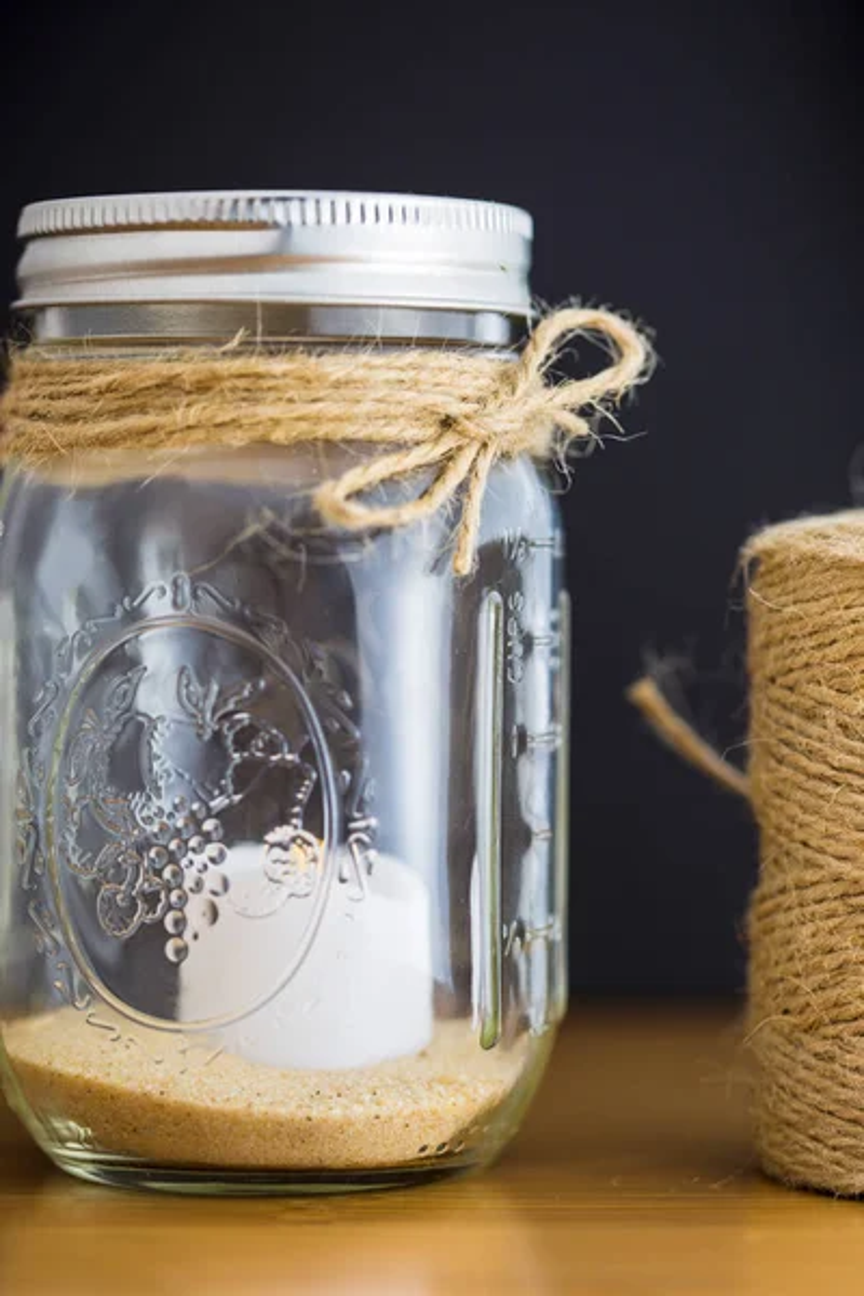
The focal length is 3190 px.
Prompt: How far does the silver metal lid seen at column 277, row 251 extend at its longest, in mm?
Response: Approximately 70 mm.

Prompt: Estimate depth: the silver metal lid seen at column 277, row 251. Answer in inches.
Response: I'd say 17.4 in.

